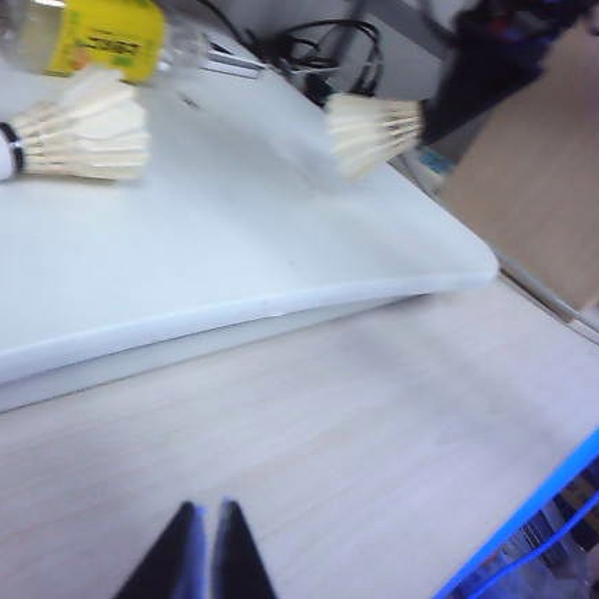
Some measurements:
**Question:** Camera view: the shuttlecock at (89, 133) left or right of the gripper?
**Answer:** left

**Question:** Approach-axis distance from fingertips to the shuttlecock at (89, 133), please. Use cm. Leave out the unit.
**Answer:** 24.3

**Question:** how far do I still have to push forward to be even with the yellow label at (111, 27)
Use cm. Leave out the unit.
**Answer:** 39.2

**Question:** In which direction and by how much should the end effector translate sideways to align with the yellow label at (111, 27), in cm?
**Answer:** left by 10.7

